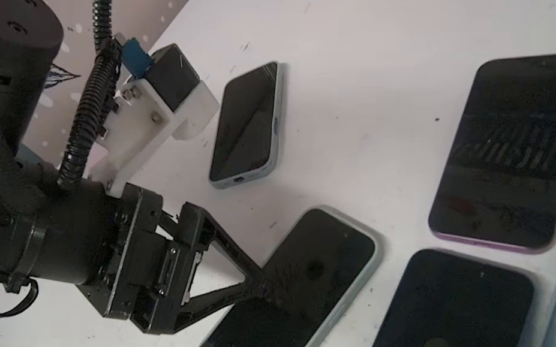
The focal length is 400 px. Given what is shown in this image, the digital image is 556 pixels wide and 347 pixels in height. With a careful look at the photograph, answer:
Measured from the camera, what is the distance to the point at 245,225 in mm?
364

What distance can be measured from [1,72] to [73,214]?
7.9 cm

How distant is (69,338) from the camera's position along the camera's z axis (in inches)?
14.99

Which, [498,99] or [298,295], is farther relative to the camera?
[498,99]

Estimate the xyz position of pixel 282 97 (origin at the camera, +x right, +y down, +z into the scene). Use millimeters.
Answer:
(3, -73, 452)

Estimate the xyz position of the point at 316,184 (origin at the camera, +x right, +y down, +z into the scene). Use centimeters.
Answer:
(3.2, 1.1, 35.5)

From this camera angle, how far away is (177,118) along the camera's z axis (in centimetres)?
24.5

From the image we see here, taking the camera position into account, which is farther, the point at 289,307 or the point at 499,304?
the point at 289,307

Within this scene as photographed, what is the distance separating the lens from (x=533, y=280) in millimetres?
235

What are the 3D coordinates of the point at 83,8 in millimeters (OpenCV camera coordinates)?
(-320, -246, 687)

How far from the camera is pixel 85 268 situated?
206mm

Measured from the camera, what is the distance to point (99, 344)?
357 millimetres

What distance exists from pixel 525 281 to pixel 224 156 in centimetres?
28.4

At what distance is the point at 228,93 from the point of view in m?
0.487

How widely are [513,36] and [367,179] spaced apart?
0.159 metres

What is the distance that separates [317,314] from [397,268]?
6.2 centimetres

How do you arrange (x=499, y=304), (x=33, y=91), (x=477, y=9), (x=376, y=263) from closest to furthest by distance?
(x=33, y=91), (x=499, y=304), (x=376, y=263), (x=477, y=9)

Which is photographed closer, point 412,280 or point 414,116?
point 412,280

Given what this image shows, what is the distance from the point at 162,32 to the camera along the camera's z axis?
0.791 meters

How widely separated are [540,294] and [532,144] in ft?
0.318

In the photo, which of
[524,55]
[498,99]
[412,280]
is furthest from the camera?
[524,55]

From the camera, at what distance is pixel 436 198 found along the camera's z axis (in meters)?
0.288

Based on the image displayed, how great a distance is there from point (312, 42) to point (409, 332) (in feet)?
1.104
